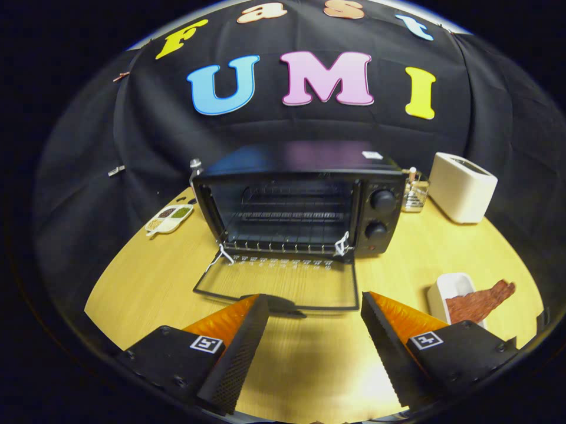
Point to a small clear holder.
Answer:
(415, 191)

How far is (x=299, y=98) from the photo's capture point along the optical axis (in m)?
0.625

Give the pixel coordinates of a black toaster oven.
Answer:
[306, 200]

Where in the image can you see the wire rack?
[288,229]

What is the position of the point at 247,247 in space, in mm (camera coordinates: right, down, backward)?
(-68, 77, -359)

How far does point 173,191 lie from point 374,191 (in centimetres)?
88.5

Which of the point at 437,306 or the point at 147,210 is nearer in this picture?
the point at 437,306

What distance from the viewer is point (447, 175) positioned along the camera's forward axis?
1.254 ft

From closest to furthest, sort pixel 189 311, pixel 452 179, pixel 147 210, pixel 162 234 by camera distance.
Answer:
pixel 189 311 → pixel 452 179 → pixel 162 234 → pixel 147 210

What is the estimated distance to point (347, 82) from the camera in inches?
21.78

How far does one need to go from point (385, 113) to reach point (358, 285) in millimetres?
746

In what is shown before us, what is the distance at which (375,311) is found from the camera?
0.316ft

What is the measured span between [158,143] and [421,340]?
99.6 centimetres

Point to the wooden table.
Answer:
(141, 282)

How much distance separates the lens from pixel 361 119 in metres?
0.640

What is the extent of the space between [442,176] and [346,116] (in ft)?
1.464

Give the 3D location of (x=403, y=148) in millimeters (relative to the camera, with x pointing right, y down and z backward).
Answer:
(510, -328, -680)

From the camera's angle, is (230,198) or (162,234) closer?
(230,198)

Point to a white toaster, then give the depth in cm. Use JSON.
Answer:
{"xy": [462, 187], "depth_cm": 32.1}

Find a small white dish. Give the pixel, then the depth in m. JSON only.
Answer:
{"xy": [450, 288], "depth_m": 0.201}

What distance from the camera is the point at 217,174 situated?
0.282 meters

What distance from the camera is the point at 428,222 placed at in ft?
1.306

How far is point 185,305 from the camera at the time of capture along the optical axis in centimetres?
27.1
